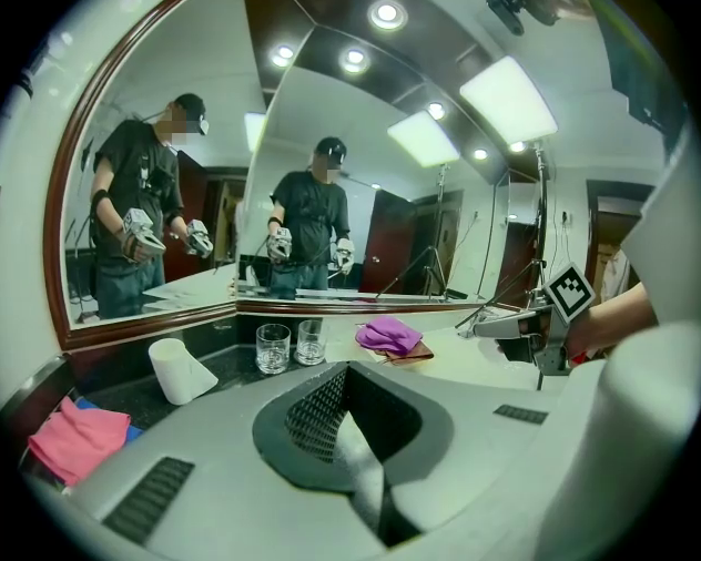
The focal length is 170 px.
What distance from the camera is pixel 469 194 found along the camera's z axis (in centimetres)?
140.3

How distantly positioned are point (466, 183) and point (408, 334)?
186.6 centimetres

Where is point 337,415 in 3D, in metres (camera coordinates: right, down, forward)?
(-0.007, 0.081, 0.085)

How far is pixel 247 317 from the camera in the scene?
15.23 inches

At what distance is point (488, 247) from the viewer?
1.27 meters

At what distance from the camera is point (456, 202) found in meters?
1.56

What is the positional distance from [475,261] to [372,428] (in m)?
1.78

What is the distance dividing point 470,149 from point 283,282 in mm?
1631

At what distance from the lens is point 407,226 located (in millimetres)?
2187

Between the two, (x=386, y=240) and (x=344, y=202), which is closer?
(x=344, y=202)

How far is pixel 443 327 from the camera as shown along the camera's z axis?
75.8 cm

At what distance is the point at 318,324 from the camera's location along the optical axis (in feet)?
1.50

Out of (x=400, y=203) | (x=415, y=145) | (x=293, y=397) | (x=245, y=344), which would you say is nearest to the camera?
(x=293, y=397)

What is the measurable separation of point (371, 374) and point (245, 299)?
40.2 cm

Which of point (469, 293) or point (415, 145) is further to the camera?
point (469, 293)

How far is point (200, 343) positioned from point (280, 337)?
193 millimetres

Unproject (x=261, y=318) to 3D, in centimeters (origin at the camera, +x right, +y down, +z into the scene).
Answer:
(-23.4, 10.2, 40.2)

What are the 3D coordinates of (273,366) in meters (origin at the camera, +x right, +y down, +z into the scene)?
(-0.172, 0.195, 0.332)

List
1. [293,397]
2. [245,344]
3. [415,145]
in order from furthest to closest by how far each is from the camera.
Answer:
[415,145] → [245,344] → [293,397]

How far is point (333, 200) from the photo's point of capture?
1050 mm

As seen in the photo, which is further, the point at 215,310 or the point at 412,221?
the point at 412,221

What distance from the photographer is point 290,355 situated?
41.3 centimetres

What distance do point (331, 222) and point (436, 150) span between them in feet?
2.74
